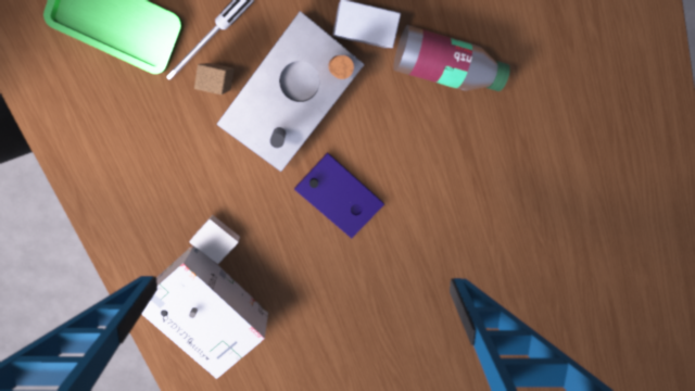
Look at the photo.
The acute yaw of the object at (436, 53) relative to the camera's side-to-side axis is 15°.
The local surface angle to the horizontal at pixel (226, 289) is 90°.
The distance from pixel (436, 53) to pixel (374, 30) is 2.6 in.
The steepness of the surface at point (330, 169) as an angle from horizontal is 0°.
